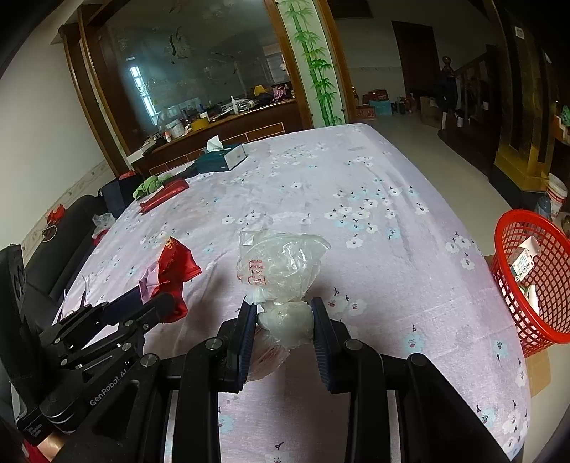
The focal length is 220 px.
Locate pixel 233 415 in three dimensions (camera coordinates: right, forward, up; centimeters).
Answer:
(-4.2, 14.8, -15.0)

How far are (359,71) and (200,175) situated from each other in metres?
4.32

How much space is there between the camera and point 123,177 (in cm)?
121.4

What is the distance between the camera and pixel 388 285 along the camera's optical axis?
0.20 meters

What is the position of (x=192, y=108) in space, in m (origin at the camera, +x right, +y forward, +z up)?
(-0.546, 1.083, 0.851)

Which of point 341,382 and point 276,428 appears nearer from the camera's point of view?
point 341,382

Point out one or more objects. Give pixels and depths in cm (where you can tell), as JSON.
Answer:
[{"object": "tabletop", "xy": [374, 185], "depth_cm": 34.4}, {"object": "clear plastic bag", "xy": [278, 270]}, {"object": "red basket", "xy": [534, 282]}]

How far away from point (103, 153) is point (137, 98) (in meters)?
0.51

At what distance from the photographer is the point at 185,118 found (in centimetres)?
111.2

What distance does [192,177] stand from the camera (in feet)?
2.11

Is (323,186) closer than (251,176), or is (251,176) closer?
(323,186)

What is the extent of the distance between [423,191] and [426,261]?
148mm

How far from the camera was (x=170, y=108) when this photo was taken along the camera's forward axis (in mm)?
1090

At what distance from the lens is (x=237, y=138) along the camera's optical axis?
107.7cm

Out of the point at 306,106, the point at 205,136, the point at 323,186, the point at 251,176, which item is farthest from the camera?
the point at 205,136

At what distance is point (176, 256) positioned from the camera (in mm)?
187

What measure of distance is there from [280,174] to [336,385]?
17.97 inches

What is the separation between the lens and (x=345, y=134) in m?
0.58
